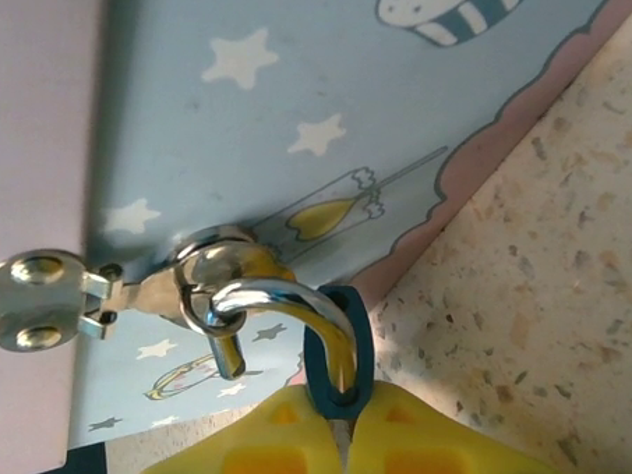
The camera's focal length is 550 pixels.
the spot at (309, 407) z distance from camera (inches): 3.4
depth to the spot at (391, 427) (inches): 3.0
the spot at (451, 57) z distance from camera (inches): 2.4
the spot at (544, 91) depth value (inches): 2.8
